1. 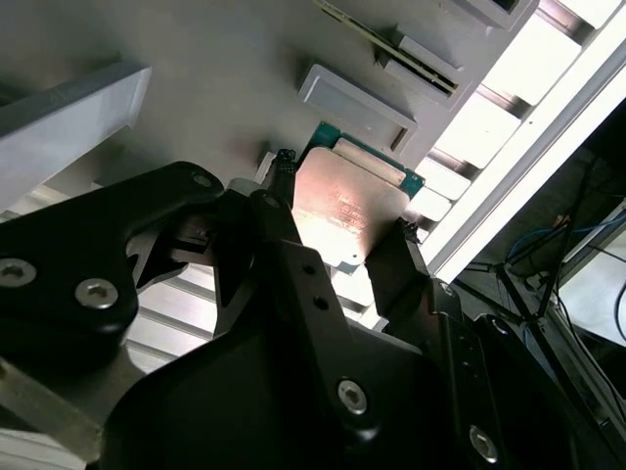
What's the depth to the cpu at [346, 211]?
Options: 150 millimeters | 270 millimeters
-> 150 millimeters
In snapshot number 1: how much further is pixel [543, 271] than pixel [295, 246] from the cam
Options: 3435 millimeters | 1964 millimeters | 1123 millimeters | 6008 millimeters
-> 1123 millimeters
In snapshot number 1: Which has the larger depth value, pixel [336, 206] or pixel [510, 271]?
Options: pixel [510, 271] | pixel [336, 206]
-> pixel [510, 271]
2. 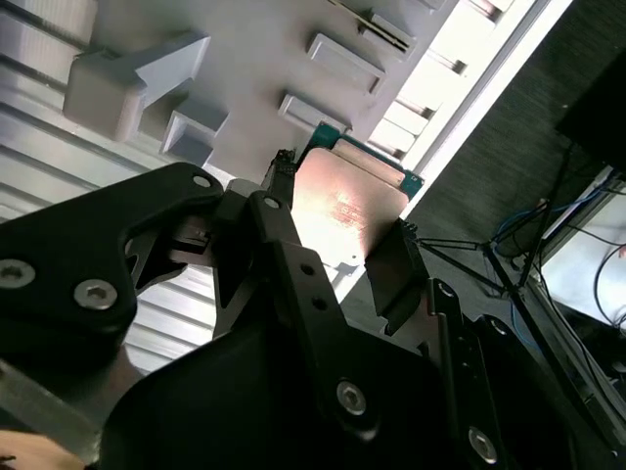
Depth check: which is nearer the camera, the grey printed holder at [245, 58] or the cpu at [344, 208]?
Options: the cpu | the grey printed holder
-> the cpu
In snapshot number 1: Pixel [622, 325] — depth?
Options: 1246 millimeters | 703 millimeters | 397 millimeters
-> 1246 millimeters
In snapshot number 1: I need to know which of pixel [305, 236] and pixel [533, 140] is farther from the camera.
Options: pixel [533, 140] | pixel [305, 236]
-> pixel [533, 140]
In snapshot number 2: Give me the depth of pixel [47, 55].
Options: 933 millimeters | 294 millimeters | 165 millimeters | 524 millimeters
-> 294 millimeters
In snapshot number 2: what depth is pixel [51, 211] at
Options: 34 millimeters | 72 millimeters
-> 72 millimeters
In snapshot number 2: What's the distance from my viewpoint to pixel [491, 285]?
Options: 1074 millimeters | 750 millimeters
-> 1074 millimeters
